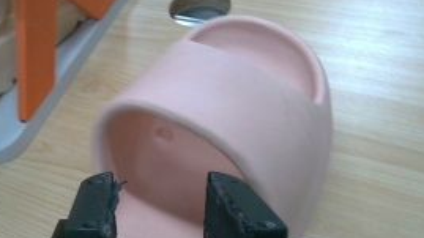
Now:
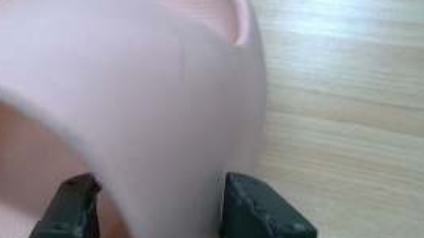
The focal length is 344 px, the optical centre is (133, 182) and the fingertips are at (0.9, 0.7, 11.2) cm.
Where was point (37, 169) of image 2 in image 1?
[155, 177]
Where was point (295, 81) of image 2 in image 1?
[352, 129]
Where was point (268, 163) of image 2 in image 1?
[328, 189]
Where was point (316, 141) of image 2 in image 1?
[366, 176]
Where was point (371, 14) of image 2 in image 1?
[414, 83]
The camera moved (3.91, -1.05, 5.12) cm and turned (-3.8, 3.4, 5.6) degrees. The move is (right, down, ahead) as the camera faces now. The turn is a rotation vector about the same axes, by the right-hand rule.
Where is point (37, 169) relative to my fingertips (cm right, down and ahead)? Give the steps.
Match in image 1: (155, 177)
Lens distortion: small
With the camera's turn undone = (155, 177) rotated by (3.8, -3.4, -5.6) degrees = (133, 153)
Disparity in x = 133 − 37 = 96 px
Pixels from centre = 133 − 133 = 0 px
Depth = (focal length × move right − pixels from centre × move ahead) ÷ disparity = (344 × 3.91 − 0 × 5.12) ÷ 96 = (1345.04 − 0) ÷ 96 = 1345.04 ÷ 96 = 14.0 cm
Right of the camera = (x − centre x) × depth ÷ focal length = (37 − 133) × 14.0 ÷ 344 = -3.9 cm
Down from the camera = (y − centre y) × depth ÷ focal length = (169 − 182) × 14.0 ÷ 344 = -0.5 cm
Offset = (right, down, depth) − fingertips = (-3.9, -0.5, 14.0) − (0.9, 0.7, 11.2) = (-4.8, -1.2, 2.8) cm
Between the fingers? no
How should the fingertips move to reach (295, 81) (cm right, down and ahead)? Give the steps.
Match in image 1: (352, 129)
Lens distortion: small
With the camera's turn undone = (352, 129) rotated by (3.8, -3.4, -5.6) degrees = (320, 88)
Disparity in x = 320 − 295 = 25 px
Pixels from centre = 320 − 133 = 187 px
Depth = (focal length × move right − pixels from centre × move ahead) ÷ disparity = (344 × 3.91 − 187 × 5.12) ÷ 25 = (1345.04 − 957.44) ÷ 25 = 387.6 ÷ 25 = 15.5 cm
Right of the camera = (x − centre x) × depth ÷ focal length = (295 − 133) × 15.5 ÷ 344 = 7.3 cm
Down from the camera = (y − centre y) × depth ÷ focal length = (81 − 182) × 15.5 ÷ 344 = -4.6 cm
Offset = (right, down, depth) − fingertips = (7.3, -4.6, 15.5) − (0.9, 0.7, 11.2) = (6.4, -5.3, 4.3) cm
Between the fingers? no
